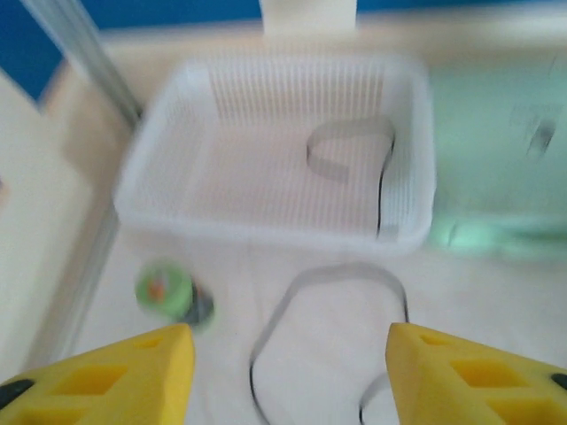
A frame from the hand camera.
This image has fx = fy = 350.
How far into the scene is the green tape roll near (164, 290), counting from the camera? 33.3 centimeters
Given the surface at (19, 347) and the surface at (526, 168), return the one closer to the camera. the surface at (526, 168)
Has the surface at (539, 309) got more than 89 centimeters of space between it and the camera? no
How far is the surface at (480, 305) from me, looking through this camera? 38.7 centimeters
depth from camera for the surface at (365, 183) 47.0 centimeters
